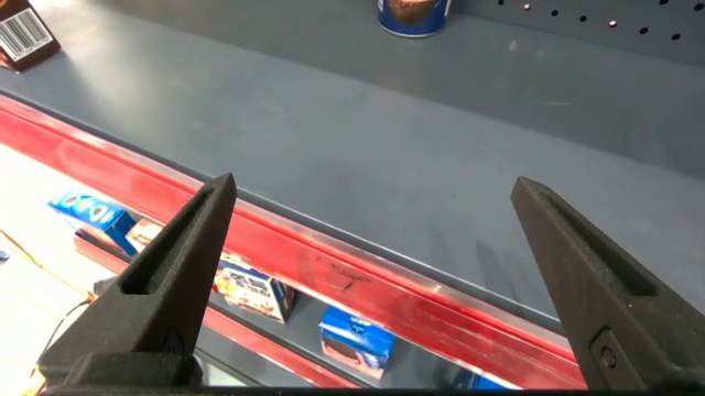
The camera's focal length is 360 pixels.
what depth is pixel (619, 377) at
Use centimeters. Digits only. Answer: 7.1
what depth is pixel (282, 340) at
Use centimeters. Digits only. Answer: 51.9
what depth is pixel (654, 33) at
Use centimeters. Digits only. Answer: 33.2
what depth is pixel (383, 237) at
Use centimeters. Digits only. Answer: 20.3
what depth is pixel (595, 213) at
Use centimeters. Digits only. Answer: 21.0
what depth is pixel (633, 312) at
Use centimeters. Digits only. Answer: 6.9
